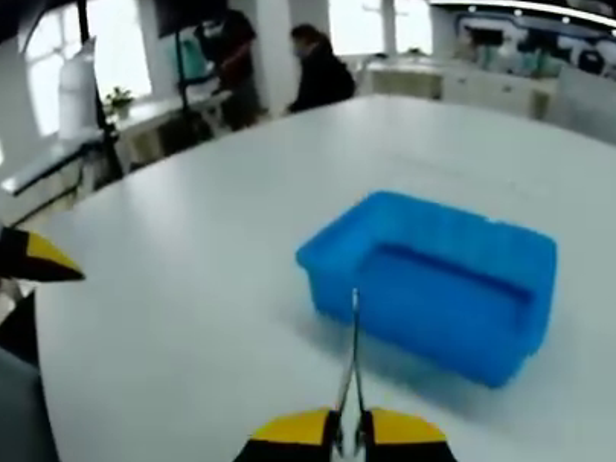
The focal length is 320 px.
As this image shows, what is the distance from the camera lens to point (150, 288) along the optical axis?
29.8 cm

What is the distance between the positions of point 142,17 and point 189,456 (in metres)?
4.615

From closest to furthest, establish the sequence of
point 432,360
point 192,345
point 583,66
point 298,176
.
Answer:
point 432,360 < point 192,345 < point 298,176 < point 583,66

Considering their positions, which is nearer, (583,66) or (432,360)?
(432,360)

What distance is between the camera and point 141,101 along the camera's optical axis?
3.554 meters

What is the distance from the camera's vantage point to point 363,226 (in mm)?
282

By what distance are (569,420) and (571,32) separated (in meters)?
5.679

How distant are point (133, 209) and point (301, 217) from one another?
0.300 metres

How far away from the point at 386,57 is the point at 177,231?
18.836 feet

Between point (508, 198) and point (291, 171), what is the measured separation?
1.065ft

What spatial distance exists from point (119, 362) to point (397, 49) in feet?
20.327

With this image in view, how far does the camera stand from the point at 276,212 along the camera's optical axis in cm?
39.6

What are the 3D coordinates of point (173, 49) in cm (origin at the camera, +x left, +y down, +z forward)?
(85.4, -111.2, 164.2)

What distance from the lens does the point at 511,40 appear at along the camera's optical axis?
3841 mm

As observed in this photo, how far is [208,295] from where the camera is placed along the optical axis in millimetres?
279

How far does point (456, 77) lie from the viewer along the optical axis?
2312mm

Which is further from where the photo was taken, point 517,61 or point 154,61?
point 517,61

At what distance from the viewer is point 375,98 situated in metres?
1.043

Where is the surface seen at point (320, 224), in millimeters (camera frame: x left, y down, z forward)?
(-14, -7, 359)

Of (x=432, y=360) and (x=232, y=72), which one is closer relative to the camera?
(x=432, y=360)

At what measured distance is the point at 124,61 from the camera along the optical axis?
319.4 cm

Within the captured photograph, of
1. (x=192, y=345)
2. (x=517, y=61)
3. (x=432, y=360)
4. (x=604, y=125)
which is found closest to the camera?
(x=432, y=360)

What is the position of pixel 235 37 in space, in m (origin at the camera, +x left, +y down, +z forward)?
(0.631, -1.582, 2.269)
